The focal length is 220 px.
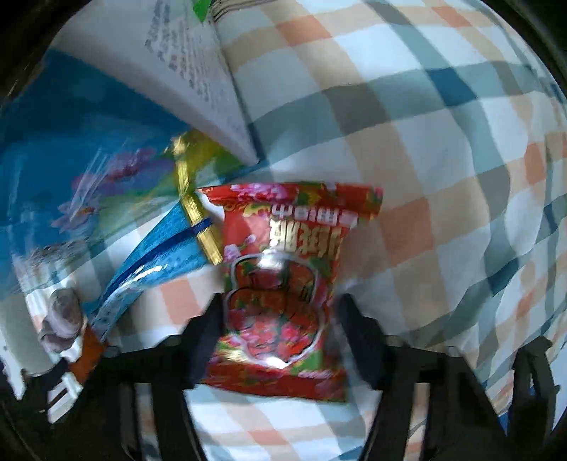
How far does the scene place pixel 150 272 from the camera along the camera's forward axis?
0.114 metres

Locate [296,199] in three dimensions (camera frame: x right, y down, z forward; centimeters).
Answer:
(0.7, -1.9, 9.6)

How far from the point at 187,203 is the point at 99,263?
0.117 metres

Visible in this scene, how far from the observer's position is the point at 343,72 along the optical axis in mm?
96

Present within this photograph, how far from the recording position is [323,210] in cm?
9.5

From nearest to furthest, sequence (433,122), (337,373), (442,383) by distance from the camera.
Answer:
1. (442,383)
2. (433,122)
3. (337,373)

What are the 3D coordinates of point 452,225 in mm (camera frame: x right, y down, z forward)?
(96, -9, 94)

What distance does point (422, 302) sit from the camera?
104 millimetres

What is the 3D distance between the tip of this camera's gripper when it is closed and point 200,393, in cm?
11.5

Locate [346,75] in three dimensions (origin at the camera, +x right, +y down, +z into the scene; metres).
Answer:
(0.038, -0.096, 0.096)

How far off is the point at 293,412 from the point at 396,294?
0.117 m

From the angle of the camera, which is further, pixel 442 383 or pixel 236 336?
pixel 236 336

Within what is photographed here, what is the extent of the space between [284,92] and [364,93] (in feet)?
0.151

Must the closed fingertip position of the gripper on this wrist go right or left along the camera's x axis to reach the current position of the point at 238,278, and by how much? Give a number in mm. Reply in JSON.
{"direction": "left", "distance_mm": 22}

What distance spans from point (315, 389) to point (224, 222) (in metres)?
0.107

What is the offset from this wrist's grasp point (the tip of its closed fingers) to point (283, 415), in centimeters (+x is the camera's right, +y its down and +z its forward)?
(0.1, 10.0, 0.2)

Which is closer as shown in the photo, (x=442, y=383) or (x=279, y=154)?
(x=442, y=383)

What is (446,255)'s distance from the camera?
3.83 inches

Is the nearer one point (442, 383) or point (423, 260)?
point (442, 383)

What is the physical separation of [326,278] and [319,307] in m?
0.015

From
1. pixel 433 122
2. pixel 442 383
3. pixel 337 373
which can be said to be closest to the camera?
pixel 442 383

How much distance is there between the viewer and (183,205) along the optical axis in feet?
0.373

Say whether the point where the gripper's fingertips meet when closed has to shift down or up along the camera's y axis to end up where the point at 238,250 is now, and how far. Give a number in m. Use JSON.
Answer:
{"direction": "up", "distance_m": 0.032}

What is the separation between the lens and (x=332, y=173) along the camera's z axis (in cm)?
10.6

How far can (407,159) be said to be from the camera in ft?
0.317

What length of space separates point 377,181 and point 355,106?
4.4 centimetres

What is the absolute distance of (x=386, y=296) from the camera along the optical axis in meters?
0.108
